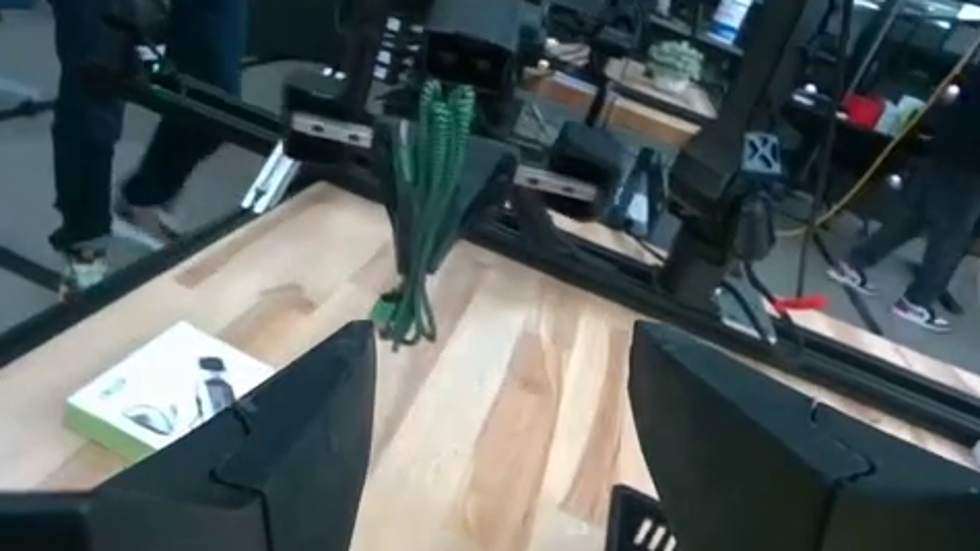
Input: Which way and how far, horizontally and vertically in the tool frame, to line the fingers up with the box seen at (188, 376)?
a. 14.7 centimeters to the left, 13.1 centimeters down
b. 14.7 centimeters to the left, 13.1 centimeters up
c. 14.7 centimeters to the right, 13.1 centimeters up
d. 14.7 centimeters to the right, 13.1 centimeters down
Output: a. 14.7 centimeters to the left, 13.1 centimeters down
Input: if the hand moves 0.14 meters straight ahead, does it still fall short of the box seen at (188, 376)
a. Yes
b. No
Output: a. Yes
